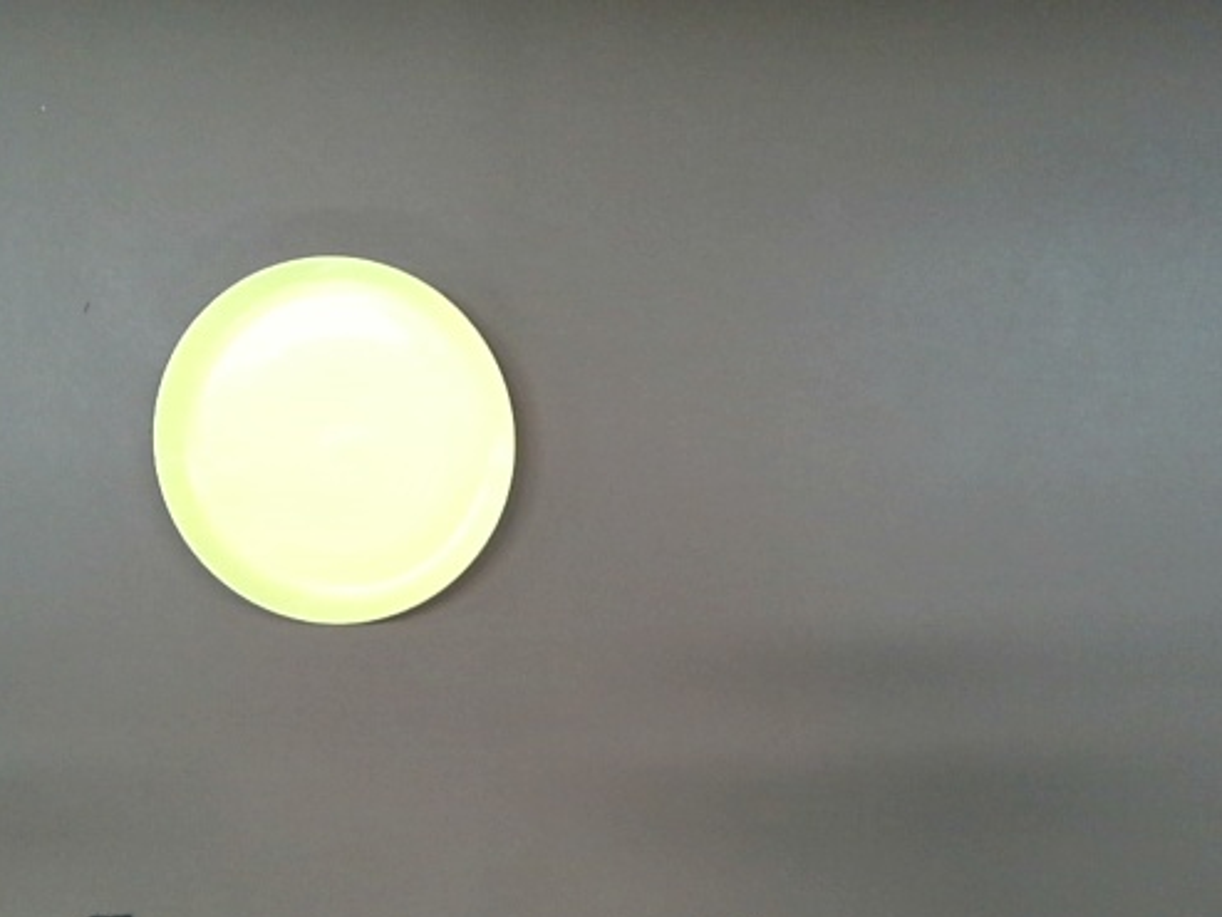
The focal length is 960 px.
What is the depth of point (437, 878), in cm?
53.4
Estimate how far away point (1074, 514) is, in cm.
49.5
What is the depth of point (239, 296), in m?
0.481
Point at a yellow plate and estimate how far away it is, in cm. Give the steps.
Pixel: (330, 422)
Edges: (334, 258), (334, 623)
Apparent size = 623 - 258 = 365 px
Physical size ~ 18.5 cm
Distance = focal length * physical size / apparent size = 960 * 18.5 / 365 = 48.7 cm
